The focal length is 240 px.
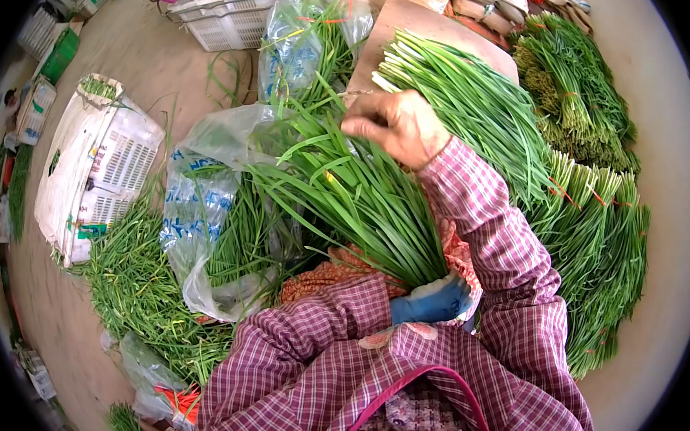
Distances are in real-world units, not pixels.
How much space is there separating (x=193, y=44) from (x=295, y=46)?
0.831m

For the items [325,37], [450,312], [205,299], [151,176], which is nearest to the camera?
[450,312]

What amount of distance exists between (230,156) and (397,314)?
1.503ft

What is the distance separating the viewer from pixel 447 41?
438 millimetres

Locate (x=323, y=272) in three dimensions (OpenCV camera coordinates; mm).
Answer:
(-41, 112, 464)

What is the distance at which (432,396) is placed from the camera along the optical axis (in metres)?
0.182

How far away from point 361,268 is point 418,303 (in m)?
0.111

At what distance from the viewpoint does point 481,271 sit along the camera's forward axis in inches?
11.05

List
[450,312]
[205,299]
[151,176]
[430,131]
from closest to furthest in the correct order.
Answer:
1. [430,131]
2. [450,312]
3. [205,299]
4. [151,176]

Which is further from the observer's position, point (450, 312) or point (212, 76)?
point (212, 76)

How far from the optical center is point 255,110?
1.451 feet

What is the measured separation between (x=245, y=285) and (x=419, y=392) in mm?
588

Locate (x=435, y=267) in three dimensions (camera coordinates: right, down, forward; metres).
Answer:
(0.137, 0.080, 0.345)

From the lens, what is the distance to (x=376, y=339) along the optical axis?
28.6cm

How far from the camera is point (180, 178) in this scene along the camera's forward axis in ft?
1.875

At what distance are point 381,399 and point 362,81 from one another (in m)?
0.478

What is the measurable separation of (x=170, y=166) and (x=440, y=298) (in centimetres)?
76.7

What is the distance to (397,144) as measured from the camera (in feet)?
0.732

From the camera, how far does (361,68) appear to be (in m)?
0.407

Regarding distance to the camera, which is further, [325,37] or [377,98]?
[325,37]

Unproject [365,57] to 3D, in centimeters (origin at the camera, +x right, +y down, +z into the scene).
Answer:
(4.2, -31.7, 40.8)

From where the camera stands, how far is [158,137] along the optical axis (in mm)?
699
